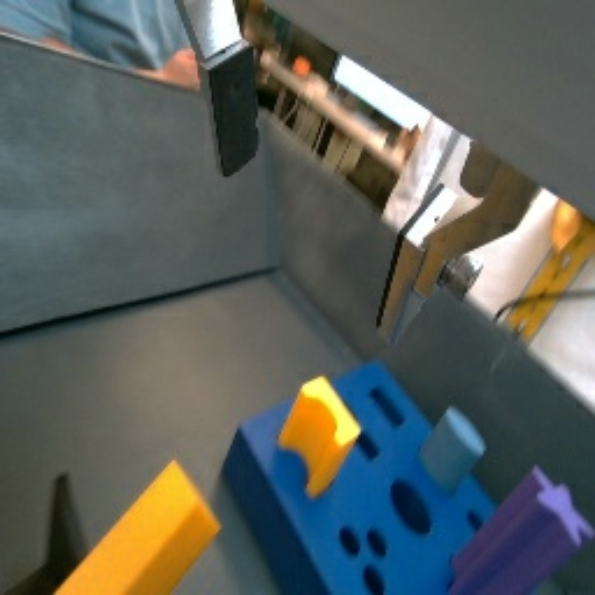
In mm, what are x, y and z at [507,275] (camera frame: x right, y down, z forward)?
(322, -24, 534)

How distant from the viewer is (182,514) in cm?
15.0

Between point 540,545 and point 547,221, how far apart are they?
37.8 cm

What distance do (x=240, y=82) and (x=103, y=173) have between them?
31.6 cm

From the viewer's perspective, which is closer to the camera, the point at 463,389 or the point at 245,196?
the point at 463,389

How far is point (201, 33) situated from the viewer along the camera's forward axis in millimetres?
134

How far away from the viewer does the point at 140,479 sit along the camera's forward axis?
0.293 metres

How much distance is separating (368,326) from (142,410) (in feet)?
1.078

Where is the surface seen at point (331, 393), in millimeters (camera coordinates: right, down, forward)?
(33, 60, 300)

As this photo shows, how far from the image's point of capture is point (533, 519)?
0.246 meters

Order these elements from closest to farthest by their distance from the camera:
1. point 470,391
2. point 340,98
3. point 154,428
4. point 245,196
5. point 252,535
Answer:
point 252,535
point 154,428
point 470,391
point 245,196
point 340,98

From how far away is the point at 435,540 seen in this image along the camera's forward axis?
1.047ft

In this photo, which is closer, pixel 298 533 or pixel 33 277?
pixel 298 533

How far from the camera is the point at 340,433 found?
276 millimetres

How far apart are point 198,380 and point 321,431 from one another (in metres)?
0.154

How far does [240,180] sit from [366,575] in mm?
438

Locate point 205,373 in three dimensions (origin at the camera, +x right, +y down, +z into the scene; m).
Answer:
(-0.093, 0.062, 0.399)

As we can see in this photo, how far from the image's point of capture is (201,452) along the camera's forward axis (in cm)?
33.4

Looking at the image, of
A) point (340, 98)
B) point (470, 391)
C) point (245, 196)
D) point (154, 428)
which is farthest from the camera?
point (340, 98)

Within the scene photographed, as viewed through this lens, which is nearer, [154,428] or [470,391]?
[154,428]

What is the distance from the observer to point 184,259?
0.467m

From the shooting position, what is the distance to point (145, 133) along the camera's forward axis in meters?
0.444

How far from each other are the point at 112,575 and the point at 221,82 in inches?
5.95
